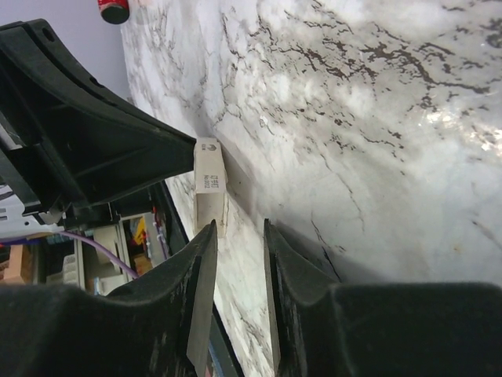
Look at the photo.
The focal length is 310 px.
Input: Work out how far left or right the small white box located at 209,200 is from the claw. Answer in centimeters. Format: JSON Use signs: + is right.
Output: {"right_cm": -1.7}
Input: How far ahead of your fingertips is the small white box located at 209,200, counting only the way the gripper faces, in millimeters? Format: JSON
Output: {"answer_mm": 20}
